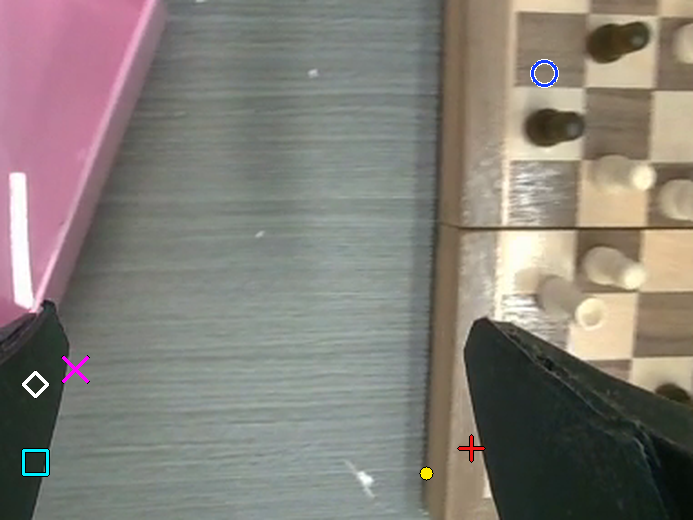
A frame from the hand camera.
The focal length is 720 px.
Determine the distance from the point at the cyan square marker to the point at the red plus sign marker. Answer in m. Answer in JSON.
{"estimate_m": 0.228}
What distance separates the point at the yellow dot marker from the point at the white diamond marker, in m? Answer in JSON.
{"estimate_m": 0.245}
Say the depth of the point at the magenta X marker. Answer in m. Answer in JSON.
{"estimate_m": 0.306}
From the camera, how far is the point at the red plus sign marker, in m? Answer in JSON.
{"estimate_m": 0.319}
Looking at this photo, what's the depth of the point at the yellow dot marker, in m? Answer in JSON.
{"estimate_m": 0.339}
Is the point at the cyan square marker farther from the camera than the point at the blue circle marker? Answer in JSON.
{"estimate": false}
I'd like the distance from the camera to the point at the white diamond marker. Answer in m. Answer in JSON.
{"estimate_m": 0.125}
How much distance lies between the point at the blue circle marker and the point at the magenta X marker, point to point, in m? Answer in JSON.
{"estimate_m": 0.235}
